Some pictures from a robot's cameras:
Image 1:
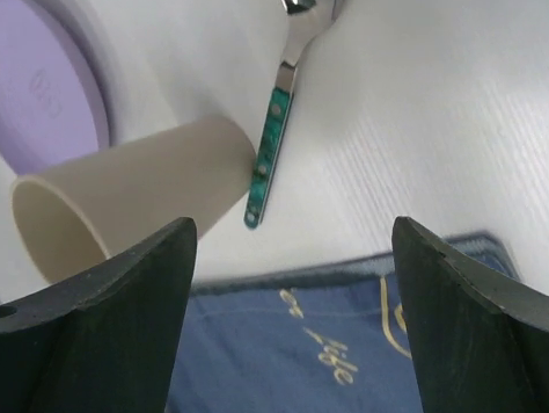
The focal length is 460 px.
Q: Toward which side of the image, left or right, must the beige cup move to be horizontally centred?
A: Right.
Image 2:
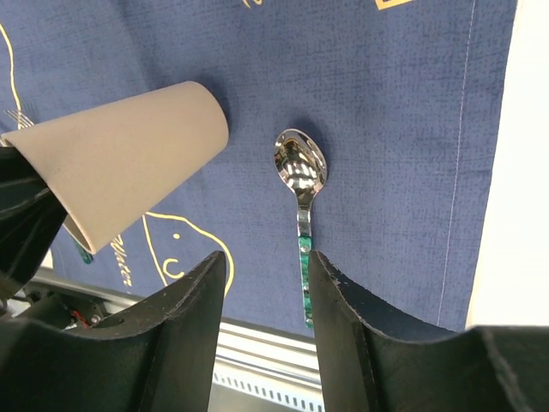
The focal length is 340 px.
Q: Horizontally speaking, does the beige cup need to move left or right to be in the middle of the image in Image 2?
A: Right.
